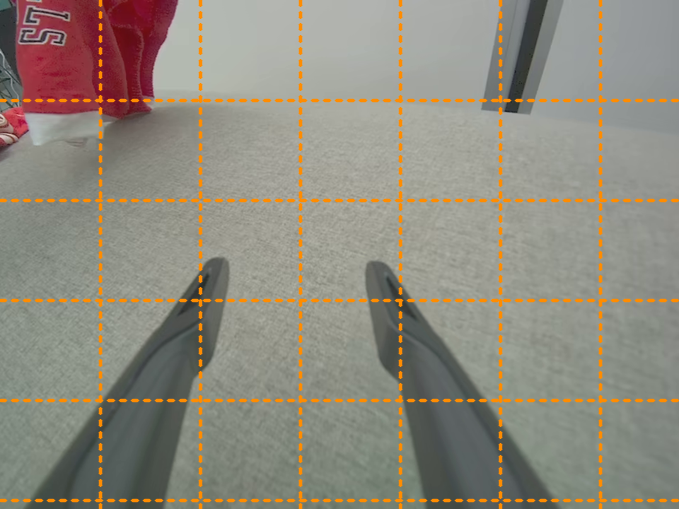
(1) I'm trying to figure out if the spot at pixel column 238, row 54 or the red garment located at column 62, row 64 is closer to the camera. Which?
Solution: the red garment located at column 62, row 64
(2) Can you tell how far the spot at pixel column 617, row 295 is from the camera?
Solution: 13.9 cm
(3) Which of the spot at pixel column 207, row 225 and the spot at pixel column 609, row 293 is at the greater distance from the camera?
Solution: the spot at pixel column 207, row 225
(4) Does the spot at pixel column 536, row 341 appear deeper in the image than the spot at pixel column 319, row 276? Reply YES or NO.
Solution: NO
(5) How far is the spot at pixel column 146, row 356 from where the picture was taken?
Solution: 6.7 cm
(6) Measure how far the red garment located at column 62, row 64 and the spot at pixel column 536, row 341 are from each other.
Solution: 33.3 cm
